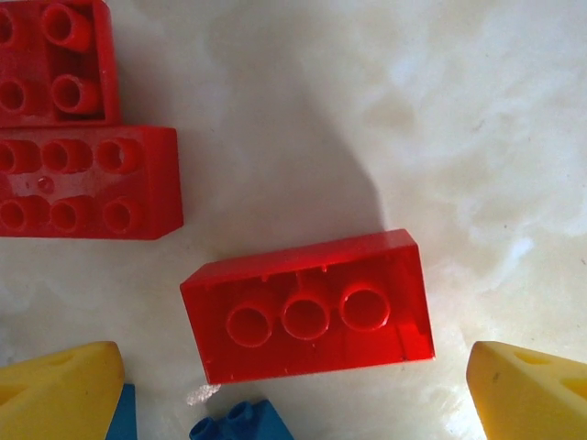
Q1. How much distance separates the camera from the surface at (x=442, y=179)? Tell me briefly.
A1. Estimated at 106 millimetres.

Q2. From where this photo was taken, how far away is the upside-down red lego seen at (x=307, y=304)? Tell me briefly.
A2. 99 millimetres.

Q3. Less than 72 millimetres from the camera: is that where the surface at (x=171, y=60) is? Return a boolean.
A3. False

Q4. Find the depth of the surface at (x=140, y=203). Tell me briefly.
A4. 98 millimetres, roughly.

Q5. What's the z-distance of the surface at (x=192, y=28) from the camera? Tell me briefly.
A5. It's 106 millimetres away.

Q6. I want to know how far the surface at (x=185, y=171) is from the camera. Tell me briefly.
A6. The surface at (x=185, y=171) sits about 115 millimetres away.

